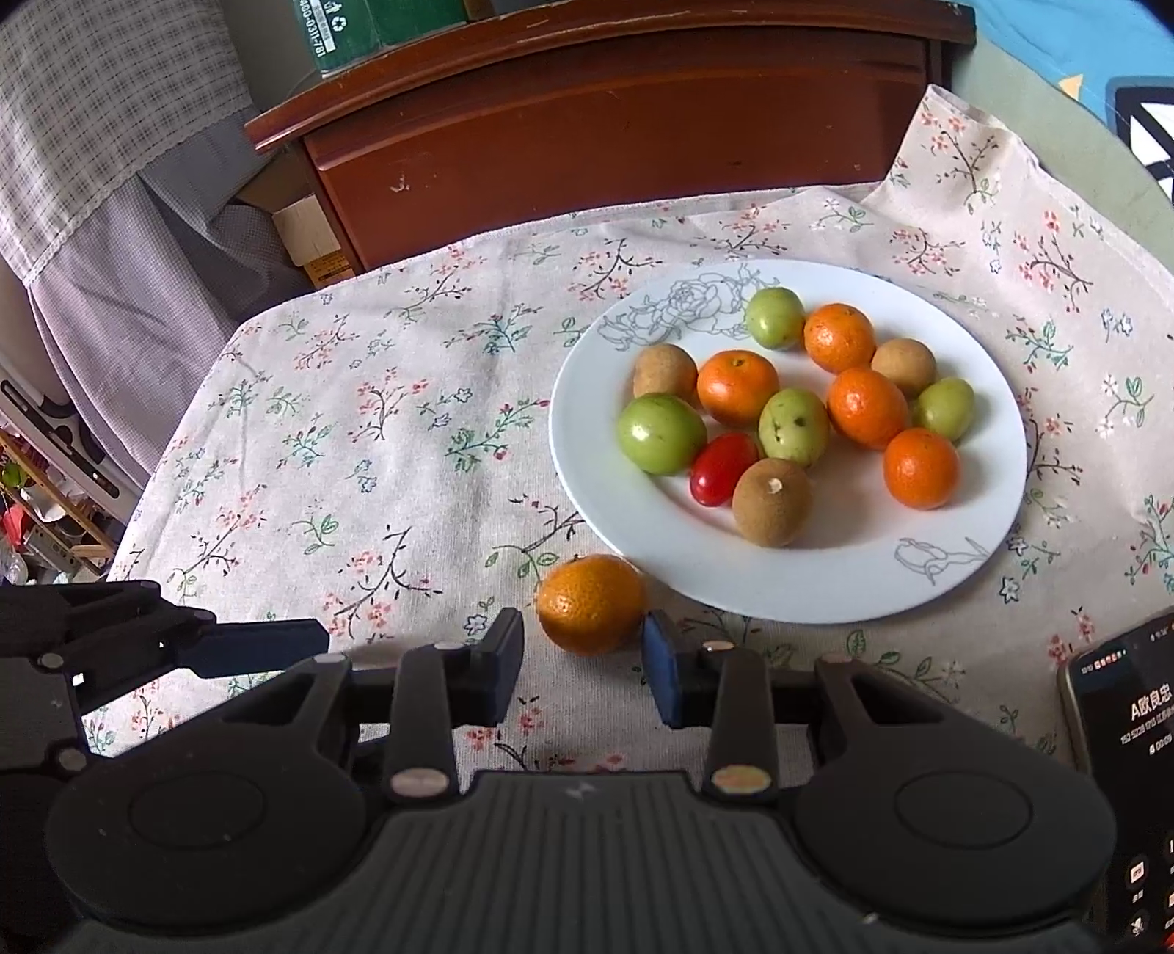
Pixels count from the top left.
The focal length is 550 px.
- need width of the loose orange
- 1.4 inches.
- Roughly how far is the white plate seen at (x=976, y=529) from the loose orange seen at (x=591, y=602) in the actual scene?
- 5.3 inches.
